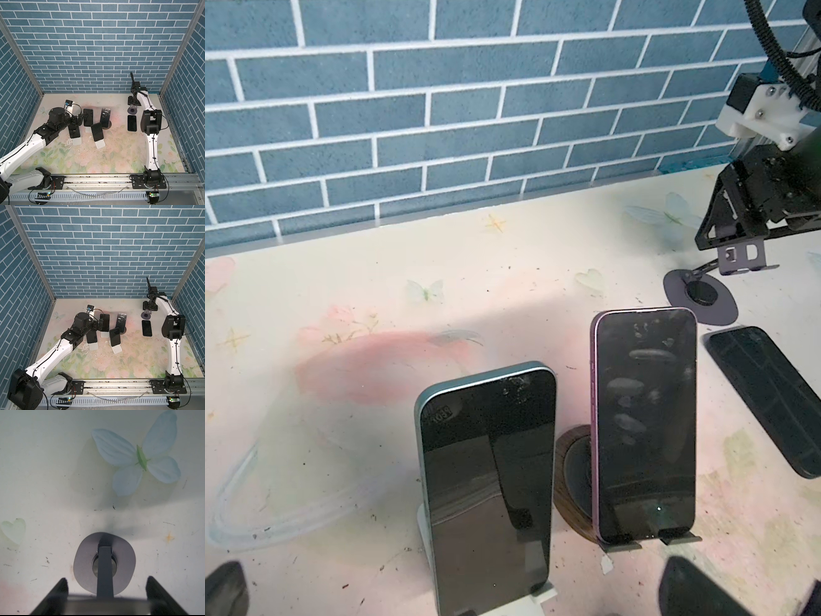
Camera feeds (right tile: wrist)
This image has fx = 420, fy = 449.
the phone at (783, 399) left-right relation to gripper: Right
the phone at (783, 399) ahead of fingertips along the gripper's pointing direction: 0.26 metres
